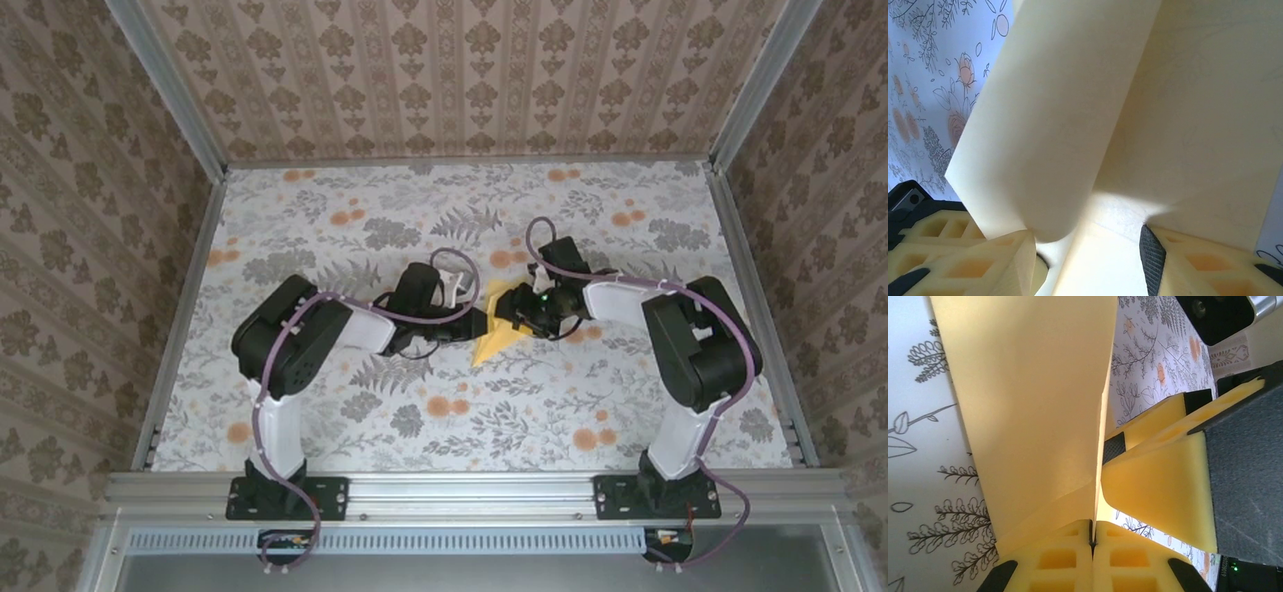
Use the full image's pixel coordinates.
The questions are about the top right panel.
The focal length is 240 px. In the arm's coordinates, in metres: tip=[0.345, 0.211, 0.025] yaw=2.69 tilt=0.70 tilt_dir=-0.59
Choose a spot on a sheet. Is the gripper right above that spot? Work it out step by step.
Sheet: pixel (1066, 123)
Spot straight below the gripper: (1110, 222)
Error right in the image ≈ -0.007 m
Error up in the image ≈ 0.046 m
Image right, in the arm's axes = (cos(yaw), sin(yaw)) = (cos(2.69), sin(2.69)) = (-0.900, 0.436)
Image up, in the arm's axes = (-sin(yaw), cos(yaw)) = (-0.436, -0.900)
Move = error right · image right + error up · image up = -0.007 · (-0.900, 0.436) + 0.046 · (-0.436, -0.900) = (-0.014, -0.044) m
New position = tip + move = (0.345, 0.211) + (-0.014, -0.044) = (0.331, 0.167) m
Length of the move = √((-0.014)² + (-0.044)²) = 0.046 m
Lined up (within 0.02 m)? 0.046 ≥ 0.02, so no
